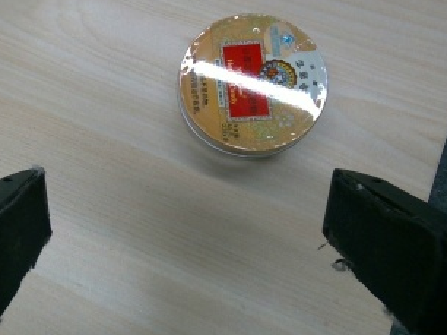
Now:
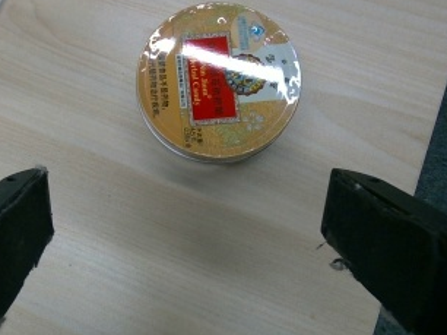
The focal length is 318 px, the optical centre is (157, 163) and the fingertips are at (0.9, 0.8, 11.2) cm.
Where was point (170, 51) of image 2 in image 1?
[209, 56]
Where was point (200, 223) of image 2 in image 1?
[232, 212]
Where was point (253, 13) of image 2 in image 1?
[284, 24]
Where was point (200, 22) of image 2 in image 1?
[236, 31]
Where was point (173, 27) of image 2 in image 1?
[211, 34]
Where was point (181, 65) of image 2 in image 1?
[219, 68]
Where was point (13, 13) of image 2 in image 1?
[62, 21]
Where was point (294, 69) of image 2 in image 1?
[321, 74]
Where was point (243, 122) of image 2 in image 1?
[275, 119]
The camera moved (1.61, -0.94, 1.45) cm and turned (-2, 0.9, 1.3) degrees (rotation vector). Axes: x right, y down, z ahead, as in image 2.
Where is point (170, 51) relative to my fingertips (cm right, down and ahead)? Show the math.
Same point in image 1: (209, 56)
Lens distortion: small
Corrected for the turn = (209, 56) rotated by (2, -0.9, -1.3) degrees = (202, 43)
Parallax in x = 202 - 170 = 32 px
Pixels from centre = 202 - 157 = 45 px
Depth = (focal length * move right - pixels from centre * move ahead) / parallax = (318 * 1.61 - 45 * 1.45) / 32 = (511.98 - 65.25) / 32 = 446.73 / 32 = 14.0 cm
Right of the camera = (x - centre x) * depth / focal length = (170 - 157) * 14.0 / 318 = 0.6 cm
Down from the camera = (y - centre y) * depth / focal length = (51 - 163) * 14.0 / 318 = -4.9 cm
Offset = (right, down, depth) - fingertips = (0.6, -4.9, 14.0) - (0.9, 0.8, 11.2) = (-0.3, -5.7, 2.8) cm
Between the fingers? no
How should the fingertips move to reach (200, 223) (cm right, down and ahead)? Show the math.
Same point in image 1: (232, 212)
Lens distortion: small
Corrected for the turn = (232, 212) rotated by (2, -0.9, -1.3) degrees = (227, 199)
Parallax in x = 227 - 200 = 27 px
Pixels from centre = 227 - 157 = 70 px
Depth = (focal length * move right - pixels from centre * move ahead) / parallax = (318 * 1.61 - 70 * 1.45) / 27 = (511.98 - 101.5) / 27 = 410.48 / 27 = 15.2 cm
Right of the camera = (x - centre x) * depth / focal length = (200 - 157) * 15.2 / 318 = 2.1 cm
Down from the camera = (y - centre y) * depth / focal length = (223 - 163) * 15.2 / 318 = 2.9 cm
Offset = (right, down, depth) - fingertips = (2.1, 2.9, 15.2) - (0.9, 0.8, 11.2) = (1.2, 2.1, 4.0) cm
Between the fingers? no
